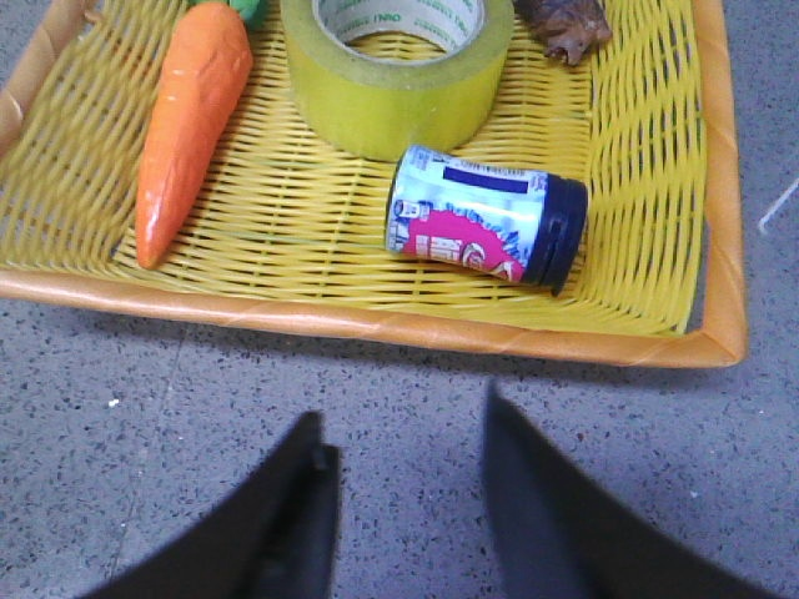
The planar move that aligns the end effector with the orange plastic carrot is ten centimetres left and four centimetres up.
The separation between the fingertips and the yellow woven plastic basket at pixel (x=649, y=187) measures twenty centimetres.
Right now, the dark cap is fifteen centimetres from the gripper tips.
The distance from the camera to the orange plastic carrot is twenty-nine centimetres.
